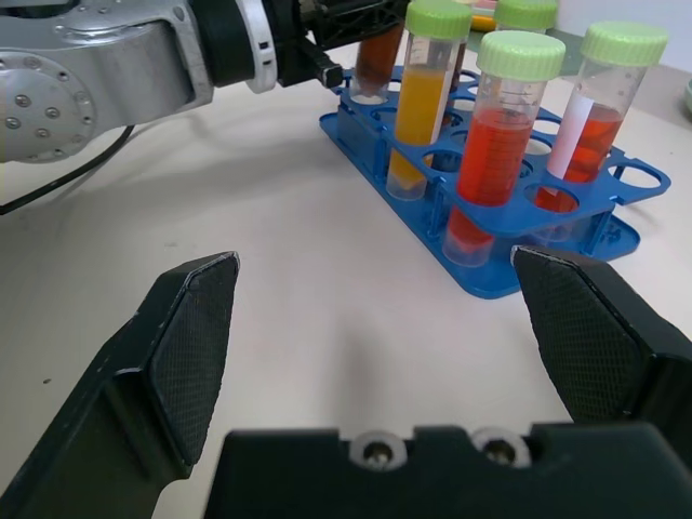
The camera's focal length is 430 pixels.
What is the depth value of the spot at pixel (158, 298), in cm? roughly 7.3cm
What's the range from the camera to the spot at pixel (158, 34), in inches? roughly 7.9in
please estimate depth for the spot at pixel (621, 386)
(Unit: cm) roughly 6.6cm
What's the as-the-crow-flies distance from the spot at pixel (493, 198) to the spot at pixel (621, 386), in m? roughly 0.154m
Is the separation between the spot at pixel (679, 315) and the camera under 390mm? yes
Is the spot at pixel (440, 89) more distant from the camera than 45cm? no
